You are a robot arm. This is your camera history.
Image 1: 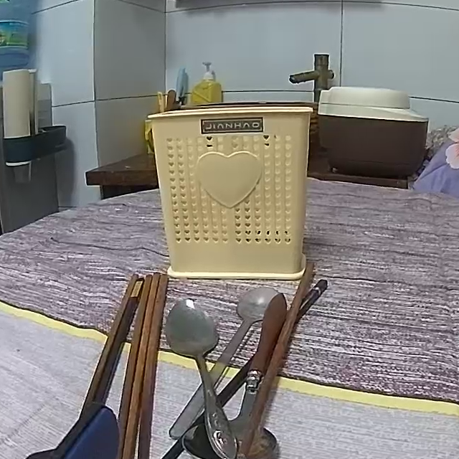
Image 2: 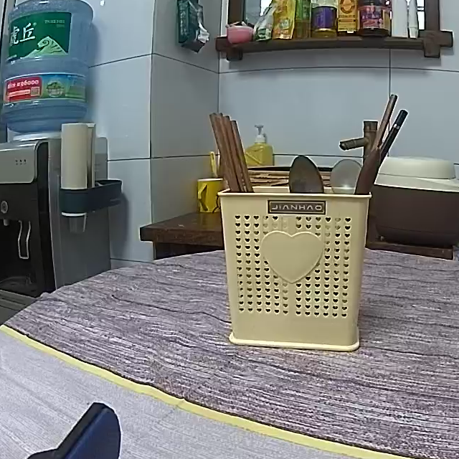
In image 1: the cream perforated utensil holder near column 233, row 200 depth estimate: 38.0 cm
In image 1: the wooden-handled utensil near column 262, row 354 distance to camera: 27.8 cm
